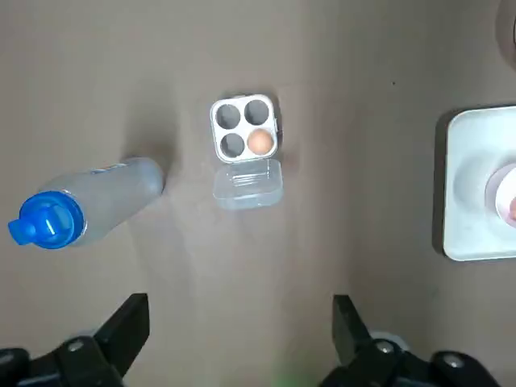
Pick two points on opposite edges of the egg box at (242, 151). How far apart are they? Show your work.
Real size ≈ 10.0 cm
Edge pixels: (217, 154), (276, 149)
Apparent size = √((276 - 217)² + (154 - 149)²) = 59 px
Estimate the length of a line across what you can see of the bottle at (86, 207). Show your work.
Real size ≈ 8.3 cm
Edge pixels: (78, 172), (95, 240)
Apparent size = √((95 - 78)² + (240 - 172)²) = 70 px
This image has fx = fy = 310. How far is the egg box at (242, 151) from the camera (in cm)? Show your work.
Depth = focal length × real size / apparent size = 310 × 10.0 / 59 = 52.5 cm
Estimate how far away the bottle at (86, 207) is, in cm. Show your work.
Depth = focal length × real size / apparent size = 310 × 8.3 / 70 = 36.8 cm
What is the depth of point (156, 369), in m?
0.658
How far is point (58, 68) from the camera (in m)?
0.529
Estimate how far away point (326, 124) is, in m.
0.533
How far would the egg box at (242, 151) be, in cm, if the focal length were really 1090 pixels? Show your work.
Depth = focal length × real size / apparent size = 1090 × 10.0 / 59 = 184.7 cm
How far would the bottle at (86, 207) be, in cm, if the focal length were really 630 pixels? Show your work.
Depth = focal length × real size / apparent size = 630 × 8.3 / 70 = 74.7 cm
